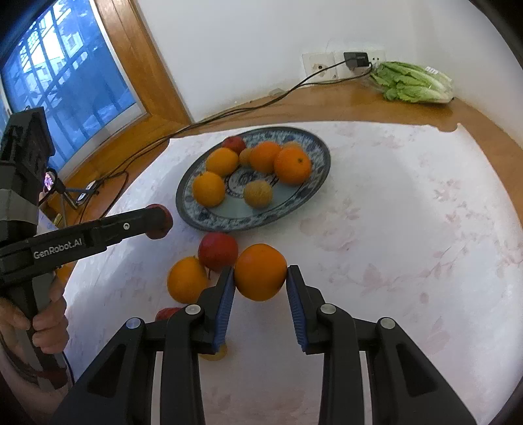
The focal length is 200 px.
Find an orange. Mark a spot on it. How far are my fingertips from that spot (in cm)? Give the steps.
Where the fingertips would meet: pixel (263, 275), depth ≈ 12.9 cm
Orange: pixel (293, 167), depth ≈ 17.2 cm
Forward = object depth - fingertip depth = 17.2 - 12.9 = 4.3 cm
Right of the fingertips ≈ 2.7 cm
Down from the fingertips ≈ -8.3 cm
Straight-line distance = sqrt(forward^2 + right^2 + down^2) = sqrt(4.3^2 + 2.7^2 + (-8.3)^2) = 9.7 cm
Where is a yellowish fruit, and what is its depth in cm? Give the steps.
Location: (257, 192)
Opposite edges: (243, 194), (272, 194)
Size in the image = 272 - 243 = 29 px
Actual size ≈ 2.7 cm
Distance = focal length * actual size / size in the image = 200 * 2.7 / 29 = 18.6 cm
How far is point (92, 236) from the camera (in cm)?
8.0
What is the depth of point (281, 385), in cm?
9.3
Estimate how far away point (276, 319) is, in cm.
12.4
